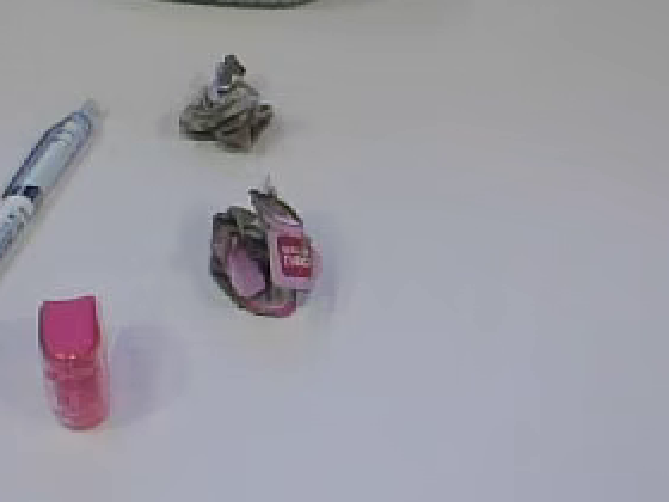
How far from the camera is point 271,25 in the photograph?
529 mm

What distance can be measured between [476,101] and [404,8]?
68 millimetres

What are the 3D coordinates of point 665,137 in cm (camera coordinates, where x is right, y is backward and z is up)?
(13.4, -48.8, 4.6)

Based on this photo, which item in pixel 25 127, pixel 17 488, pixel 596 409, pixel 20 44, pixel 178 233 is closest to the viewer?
pixel 17 488

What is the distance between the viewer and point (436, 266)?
0.44m

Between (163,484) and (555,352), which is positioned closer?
(163,484)

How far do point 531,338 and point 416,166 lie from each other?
0.09 m

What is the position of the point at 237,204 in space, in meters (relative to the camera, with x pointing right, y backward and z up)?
(-0.038, -0.454, 0.018)

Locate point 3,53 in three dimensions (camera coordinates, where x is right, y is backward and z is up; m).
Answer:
(-0.143, -0.508, 0.085)

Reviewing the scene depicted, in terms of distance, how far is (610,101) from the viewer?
50.2cm

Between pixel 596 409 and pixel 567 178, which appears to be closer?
pixel 596 409

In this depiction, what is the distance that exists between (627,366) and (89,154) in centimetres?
22.3

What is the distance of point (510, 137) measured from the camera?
1.592ft

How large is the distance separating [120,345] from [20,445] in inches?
1.99

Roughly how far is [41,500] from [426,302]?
15.2 centimetres

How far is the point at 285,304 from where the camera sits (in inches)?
16.27

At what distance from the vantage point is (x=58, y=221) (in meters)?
0.45

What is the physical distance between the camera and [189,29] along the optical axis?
1.718 feet

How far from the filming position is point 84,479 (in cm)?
37.1

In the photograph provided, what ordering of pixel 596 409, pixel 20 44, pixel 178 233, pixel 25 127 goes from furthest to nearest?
pixel 20 44, pixel 25 127, pixel 178 233, pixel 596 409

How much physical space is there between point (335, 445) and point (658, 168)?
0.18 meters

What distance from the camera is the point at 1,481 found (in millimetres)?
370

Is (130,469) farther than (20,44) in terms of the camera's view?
No
